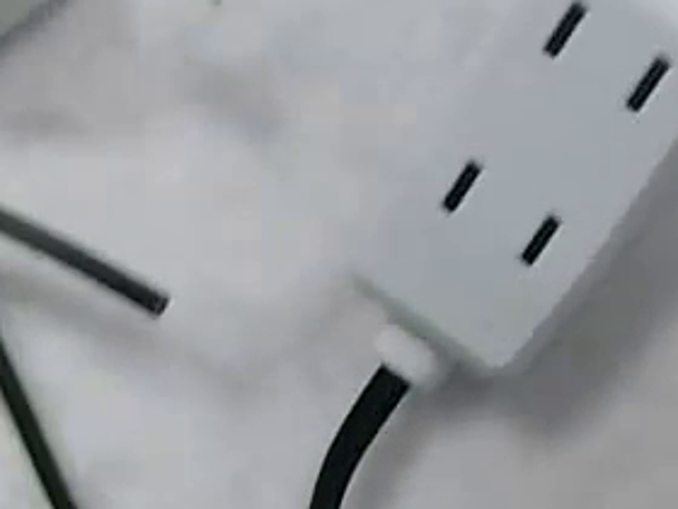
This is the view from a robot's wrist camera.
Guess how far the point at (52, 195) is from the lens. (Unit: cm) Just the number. 15.5
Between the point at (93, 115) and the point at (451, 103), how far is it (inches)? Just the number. 2.0
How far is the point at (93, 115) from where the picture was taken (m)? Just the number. 0.153
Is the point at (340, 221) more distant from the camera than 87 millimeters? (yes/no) yes
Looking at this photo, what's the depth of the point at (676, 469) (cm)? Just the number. 14.8
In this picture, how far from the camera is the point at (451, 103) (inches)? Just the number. 5.2
